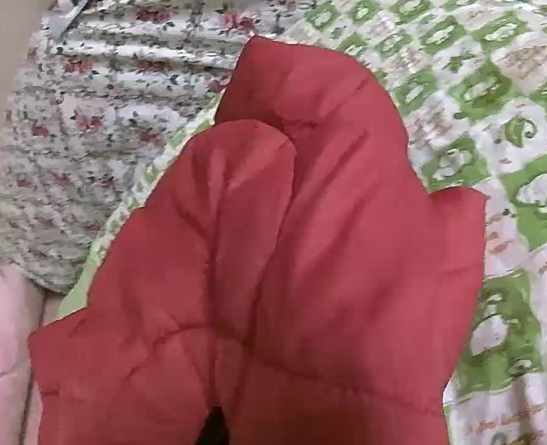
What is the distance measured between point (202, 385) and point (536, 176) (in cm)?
15.9

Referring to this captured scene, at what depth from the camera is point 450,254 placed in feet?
0.35

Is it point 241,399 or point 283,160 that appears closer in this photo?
point 241,399

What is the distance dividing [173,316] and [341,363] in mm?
72

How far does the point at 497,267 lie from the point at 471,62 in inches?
6.16

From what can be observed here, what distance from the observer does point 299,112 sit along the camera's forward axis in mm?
142

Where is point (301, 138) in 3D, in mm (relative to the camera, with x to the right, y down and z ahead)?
(9, -30, 134)

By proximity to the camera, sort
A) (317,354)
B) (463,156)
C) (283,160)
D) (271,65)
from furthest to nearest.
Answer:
(463,156)
(271,65)
(283,160)
(317,354)

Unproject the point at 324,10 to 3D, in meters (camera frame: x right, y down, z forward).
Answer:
(0.055, -0.270, 0.423)

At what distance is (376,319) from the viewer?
0.08 meters

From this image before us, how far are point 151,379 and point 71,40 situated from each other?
56.7 centimetres

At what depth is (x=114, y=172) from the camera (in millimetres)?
641

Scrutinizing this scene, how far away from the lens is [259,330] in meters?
0.10

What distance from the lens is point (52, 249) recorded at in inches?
30.89

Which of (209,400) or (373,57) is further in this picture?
(373,57)

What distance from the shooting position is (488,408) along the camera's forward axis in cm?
10.2

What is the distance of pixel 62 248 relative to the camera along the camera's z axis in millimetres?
783

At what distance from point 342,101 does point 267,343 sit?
0.10 m

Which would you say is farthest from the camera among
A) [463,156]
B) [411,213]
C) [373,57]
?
[373,57]

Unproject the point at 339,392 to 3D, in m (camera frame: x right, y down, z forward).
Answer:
(0.015, 0.037, 0.078)

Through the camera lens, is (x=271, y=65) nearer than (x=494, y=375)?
No

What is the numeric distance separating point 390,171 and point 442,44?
0.21 meters

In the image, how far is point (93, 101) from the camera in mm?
542
